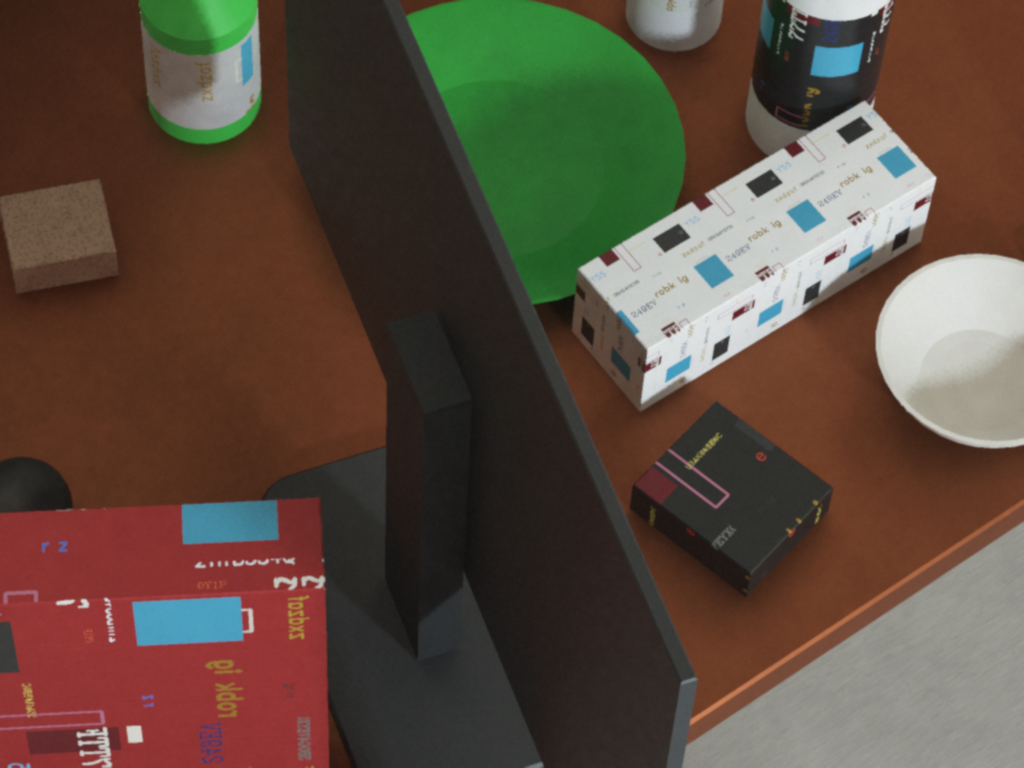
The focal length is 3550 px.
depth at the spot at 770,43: 209 centimeters.
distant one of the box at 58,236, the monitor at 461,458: The box.
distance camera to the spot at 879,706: 302 centimeters.
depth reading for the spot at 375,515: 202 centimeters.
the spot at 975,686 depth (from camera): 303 centimeters.
